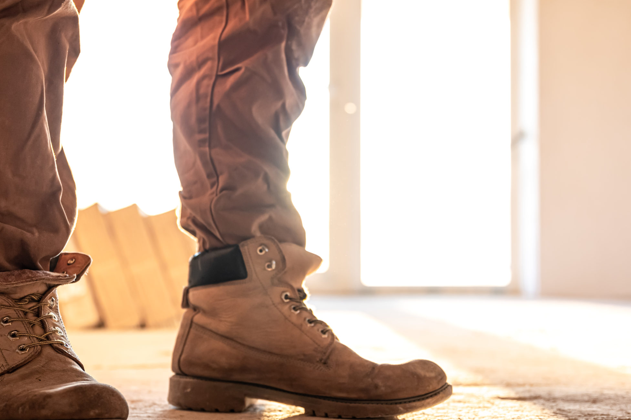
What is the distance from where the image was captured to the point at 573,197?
163 inches

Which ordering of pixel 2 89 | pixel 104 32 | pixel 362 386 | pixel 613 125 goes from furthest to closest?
pixel 613 125
pixel 104 32
pixel 362 386
pixel 2 89

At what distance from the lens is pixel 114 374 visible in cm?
116

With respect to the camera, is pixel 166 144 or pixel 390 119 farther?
pixel 390 119

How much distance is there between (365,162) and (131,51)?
1611 mm

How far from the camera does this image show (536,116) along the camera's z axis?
4214mm

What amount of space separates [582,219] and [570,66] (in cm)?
97

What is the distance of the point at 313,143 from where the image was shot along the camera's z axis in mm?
4121

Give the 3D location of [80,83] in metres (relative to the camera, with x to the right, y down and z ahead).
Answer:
(-1.26, -0.68, 3.44)

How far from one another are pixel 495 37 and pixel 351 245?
5.77 feet

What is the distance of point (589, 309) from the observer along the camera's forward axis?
297cm

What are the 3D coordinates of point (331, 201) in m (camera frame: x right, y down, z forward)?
(0.10, -0.05, 4.00)

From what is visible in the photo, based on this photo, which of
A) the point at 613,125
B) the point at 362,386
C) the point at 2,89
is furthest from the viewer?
the point at 613,125

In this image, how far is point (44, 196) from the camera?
66 cm

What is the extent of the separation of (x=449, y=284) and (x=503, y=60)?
159cm

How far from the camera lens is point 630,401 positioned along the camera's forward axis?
876mm

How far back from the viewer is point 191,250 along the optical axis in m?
2.23

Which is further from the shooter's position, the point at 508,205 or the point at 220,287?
the point at 508,205

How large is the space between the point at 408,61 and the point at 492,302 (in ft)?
5.68

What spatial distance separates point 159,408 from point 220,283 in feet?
0.59

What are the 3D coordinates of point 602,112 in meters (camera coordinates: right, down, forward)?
(1.79, -0.61, 4.14)

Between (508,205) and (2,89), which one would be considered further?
(508,205)

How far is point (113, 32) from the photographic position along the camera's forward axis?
11.4 ft
